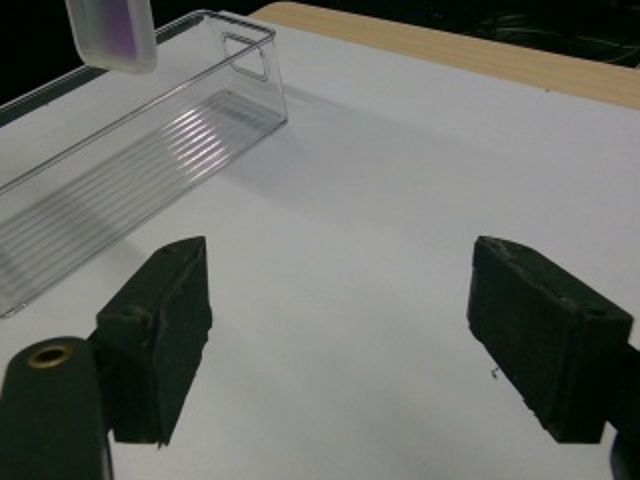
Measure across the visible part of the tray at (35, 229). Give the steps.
Physical size ~ 12.5 cm
Edges: (54, 80), (127, 231)
Apparent size = sqrt((127 - 54)**2 + (231 - 80)**2) = 168 px
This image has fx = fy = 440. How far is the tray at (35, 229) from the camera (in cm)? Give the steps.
Depth = focal length * physical size / apparent size = 440 * 12.5 / 168 = 32.7 cm
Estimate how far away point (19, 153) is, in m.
0.389
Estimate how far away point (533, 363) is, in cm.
7.7
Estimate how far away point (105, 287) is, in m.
0.268
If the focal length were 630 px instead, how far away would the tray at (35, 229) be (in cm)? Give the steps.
Depth = focal length * physical size / apparent size = 630 * 12.5 / 168 = 46.9 cm
